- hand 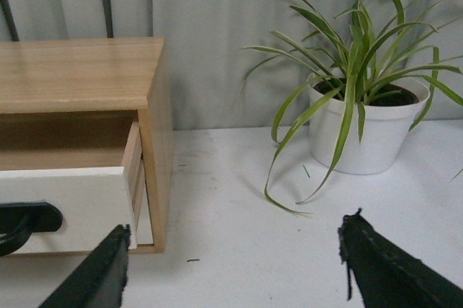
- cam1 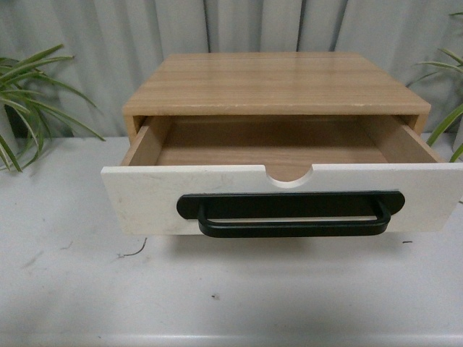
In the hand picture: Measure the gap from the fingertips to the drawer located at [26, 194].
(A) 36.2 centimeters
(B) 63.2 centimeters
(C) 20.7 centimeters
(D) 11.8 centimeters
C
